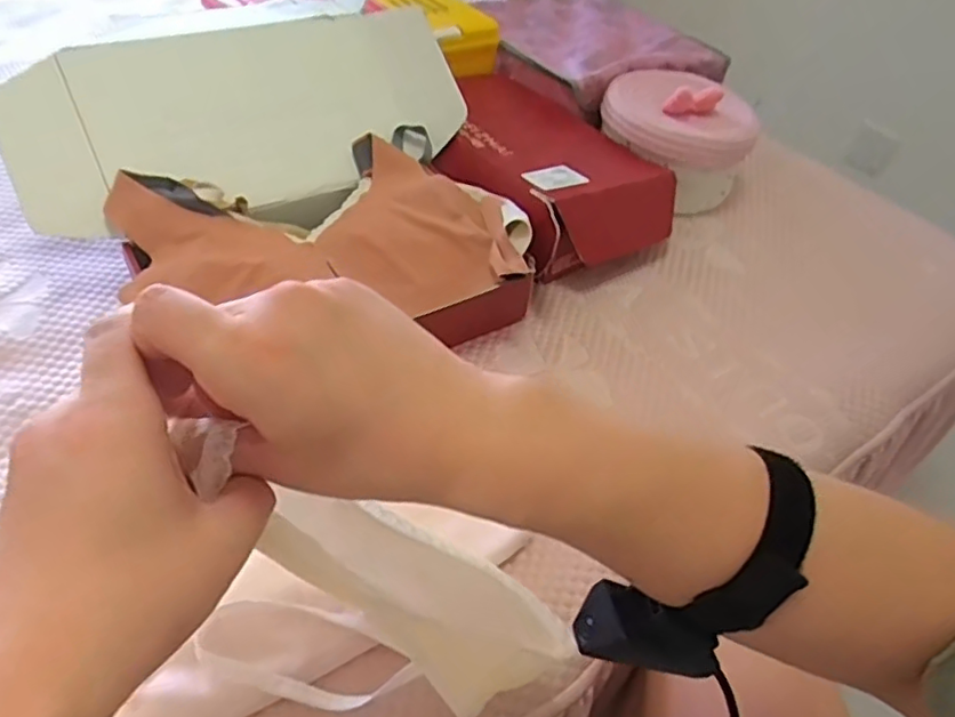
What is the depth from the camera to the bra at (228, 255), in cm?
66.0
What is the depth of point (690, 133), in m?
0.867
